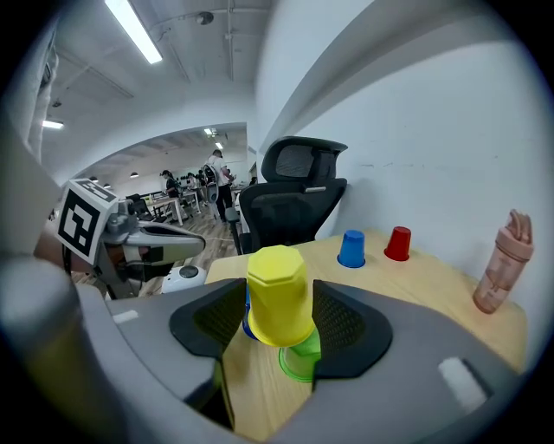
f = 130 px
Q: What is the distance between the camera and the upside-down yellow cup @ (277, 296)?
1. 82 millimetres
2. 14 millimetres
3. 25 millimetres
4. 45 millimetres
A: 1. 82 millimetres
Q: Of pixel (373, 254) and pixel (174, 169), which one is farther from the camera?
1. pixel (174, 169)
2. pixel (373, 254)
A: 1. pixel (174, 169)
Q: What's the depth to pixel (326, 110)?
1. 615 millimetres
2. 324 millimetres
3. 1168 millimetres
4. 171 millimetres
A: 1. 615 millimetres
Q: Is pixel (224, 296) farther from the camera than pixel (390, 252)?
1. No
2. Yes
A: 1. No
Q: Could you check which is nearer to the camera, pixel (165, 148) or pixel (347, 140)?
1. pixel (165, 148)
2. pixel (347, 140)
A: 2. pixel (347, 140)
Q: How far is the upside-down yellow cup @ (277, 296) to pixel (373, 254)?
1. 352 millimetres
2. 219 millimetres
3. 136 millimetres
A: 1. 352 millimetres
